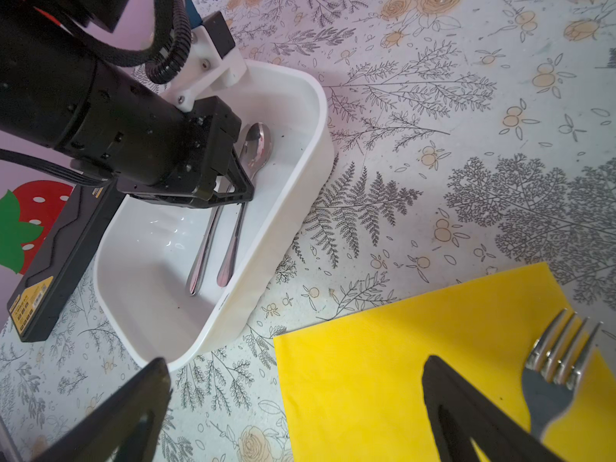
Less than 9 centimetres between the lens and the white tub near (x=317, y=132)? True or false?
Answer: false
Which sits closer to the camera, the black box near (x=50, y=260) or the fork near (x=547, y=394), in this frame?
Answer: fork
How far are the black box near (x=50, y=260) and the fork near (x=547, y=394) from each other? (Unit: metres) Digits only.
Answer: 0.526
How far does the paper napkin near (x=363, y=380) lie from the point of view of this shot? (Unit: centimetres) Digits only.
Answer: 19.1
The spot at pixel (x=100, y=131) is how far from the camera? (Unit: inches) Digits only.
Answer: 5.1
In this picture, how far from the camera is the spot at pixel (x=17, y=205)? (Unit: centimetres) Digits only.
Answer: 41.1
